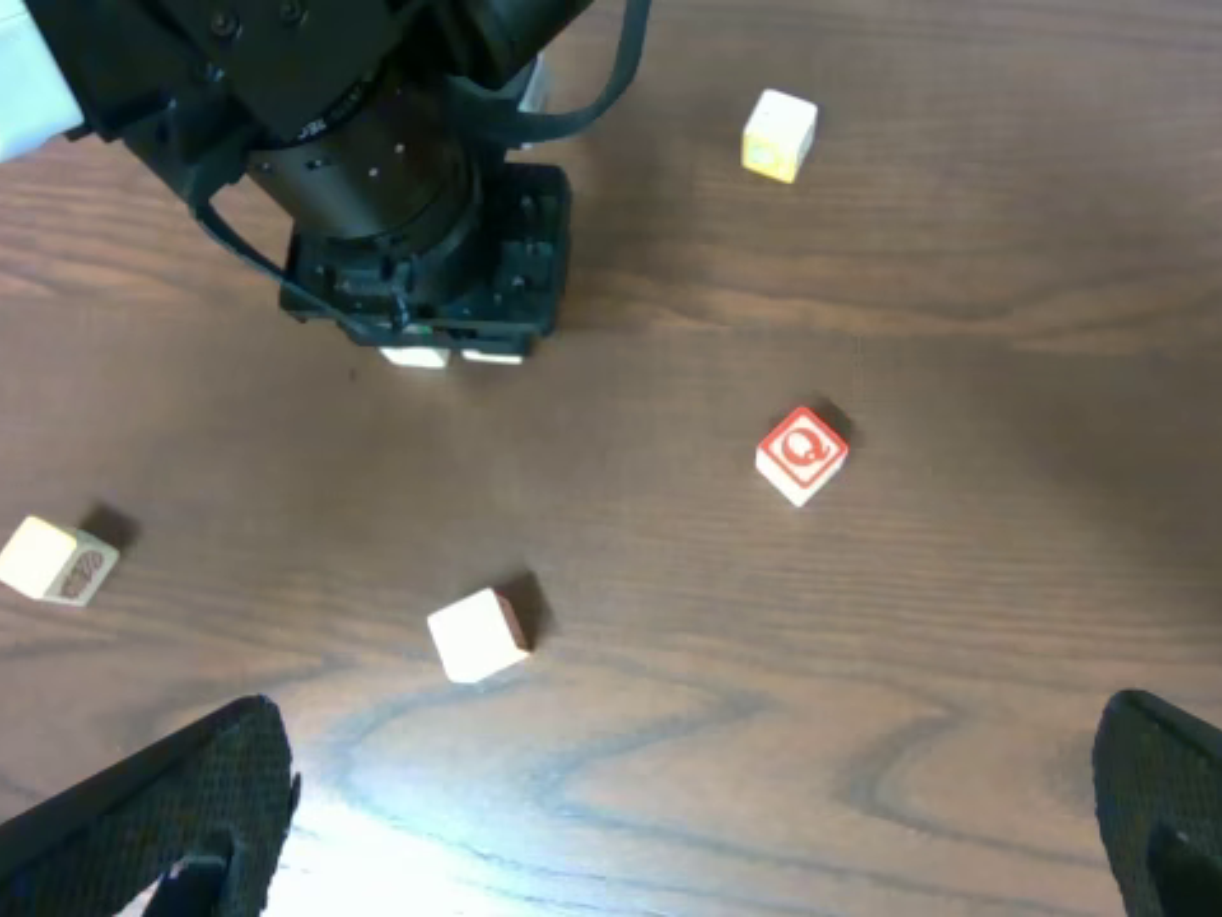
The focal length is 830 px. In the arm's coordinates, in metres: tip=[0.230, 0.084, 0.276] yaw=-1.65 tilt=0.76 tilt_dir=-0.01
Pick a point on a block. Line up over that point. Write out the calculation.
Block: at (803, 449)
Spot straight below the gripper: (724, 741)
Offset right in the picture ≈ 0.037 m
Offset up in the picture ≈ 0.125 m
Picture right, in the arm's axes = (cos(yaw), sin(yaw)) = (cos(-1.65), sin(-1.65)) = (-0.079, -0.997)
Picture up, in the arm's axes = (-sin(yaw), cos(yaw)) = (0.997, -0.079)
Move = offset right × picture right + offset up × picture up = 0.037 × (-0.079, -0.997) + 0.125 × (0.997, -0.079) = (0.122, -0.047) m
Target = tip + move = (0.230, 0.084) + (0.122, -0.047) = (0.352, 0.037) m
Length of the move = √(0.122² + (-0.047)²) = 0.131 m
Lined up before moving (within 0.02 m)? 0.131 ≥ 0.02, so no
